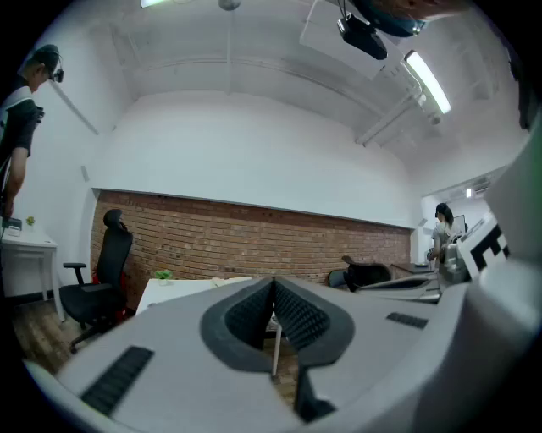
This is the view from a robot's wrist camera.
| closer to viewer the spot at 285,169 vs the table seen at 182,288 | the table seen at 182,288 |
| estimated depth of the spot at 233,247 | 1.2 meters |
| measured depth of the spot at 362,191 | 1.6 meters |
